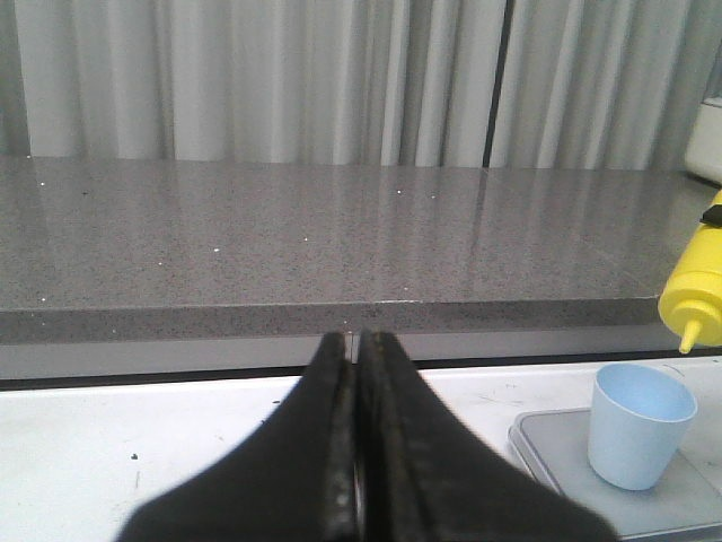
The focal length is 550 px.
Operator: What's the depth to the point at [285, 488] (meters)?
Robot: approx. 0.063 m
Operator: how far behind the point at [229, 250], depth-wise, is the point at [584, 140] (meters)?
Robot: approx. 0.552 m
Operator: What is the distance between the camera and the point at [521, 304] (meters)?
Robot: approx. 0.650 m
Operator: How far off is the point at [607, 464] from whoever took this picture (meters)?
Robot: approx. 0.462 m
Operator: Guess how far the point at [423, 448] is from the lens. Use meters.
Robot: approx. 0.074 m
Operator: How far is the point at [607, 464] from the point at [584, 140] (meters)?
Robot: approx. 0.977 m
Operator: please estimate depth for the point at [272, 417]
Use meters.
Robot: approx. 0.084 m
